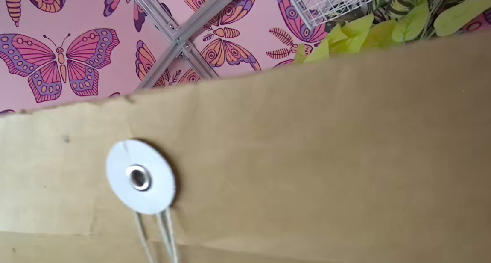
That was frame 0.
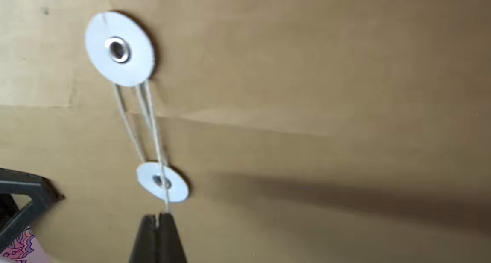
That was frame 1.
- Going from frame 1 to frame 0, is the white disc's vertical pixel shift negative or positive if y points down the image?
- Positive
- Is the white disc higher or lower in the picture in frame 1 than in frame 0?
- Higher
